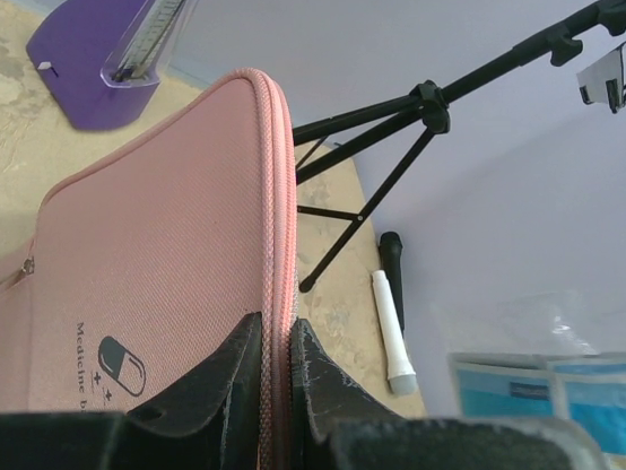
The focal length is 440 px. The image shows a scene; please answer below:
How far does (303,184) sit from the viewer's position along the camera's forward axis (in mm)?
797

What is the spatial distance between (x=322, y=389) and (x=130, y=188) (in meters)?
0.18

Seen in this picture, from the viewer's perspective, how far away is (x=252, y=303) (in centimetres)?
15.0

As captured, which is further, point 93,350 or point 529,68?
point 529,68

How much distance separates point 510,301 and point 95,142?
0.72 m

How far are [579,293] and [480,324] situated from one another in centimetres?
17.3

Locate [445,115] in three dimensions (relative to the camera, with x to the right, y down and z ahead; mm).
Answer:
(144, -129, 486)

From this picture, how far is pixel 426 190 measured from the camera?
926mm

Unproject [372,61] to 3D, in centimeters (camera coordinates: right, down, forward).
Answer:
(10.1, -29.7, 76.8)

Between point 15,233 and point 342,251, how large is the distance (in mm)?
550

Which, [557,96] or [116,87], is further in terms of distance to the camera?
[557,96]

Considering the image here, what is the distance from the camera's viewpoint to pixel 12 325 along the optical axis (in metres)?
0.30

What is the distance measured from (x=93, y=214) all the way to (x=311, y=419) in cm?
22.2

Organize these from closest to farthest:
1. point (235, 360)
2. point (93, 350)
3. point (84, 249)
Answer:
point (235, 360) → point (93, 350) → point (84, 249)

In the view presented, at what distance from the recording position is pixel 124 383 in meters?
0.20

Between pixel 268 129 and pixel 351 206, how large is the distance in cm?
76.7

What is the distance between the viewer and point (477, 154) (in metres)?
0.87

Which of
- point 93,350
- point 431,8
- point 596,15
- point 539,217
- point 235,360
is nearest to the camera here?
point 235,360

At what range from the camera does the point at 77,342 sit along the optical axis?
0.750 feet

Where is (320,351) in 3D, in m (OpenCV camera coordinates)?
(0.002, 0.029, 0.107)

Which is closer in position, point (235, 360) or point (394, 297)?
point (235, 360)

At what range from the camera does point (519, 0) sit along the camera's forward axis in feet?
2.35

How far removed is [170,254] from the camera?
0.19 metres
